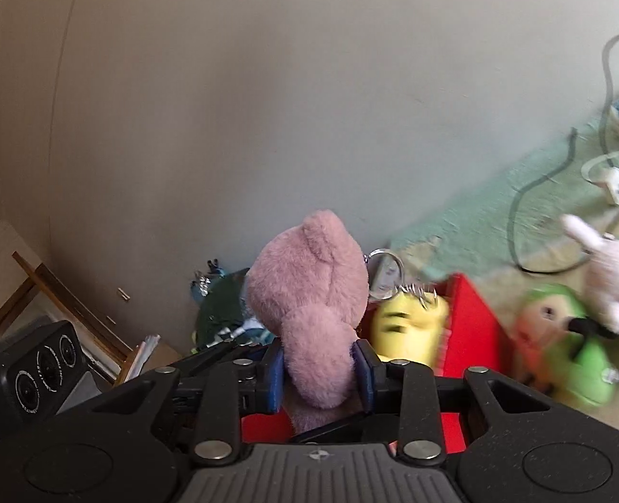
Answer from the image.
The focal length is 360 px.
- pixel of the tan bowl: Not visible.
- the yellow plush toy camera distance (millimetres): 254
- range to the red box near (471, 330) (millimetres): 274
- more distant: the spot at pixel (609, 296) or the spot at pixel (232, 431): spot at pixel (609, 296)
- the pink teddy bear distance from lens (millimetres): 127
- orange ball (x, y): Not in view.
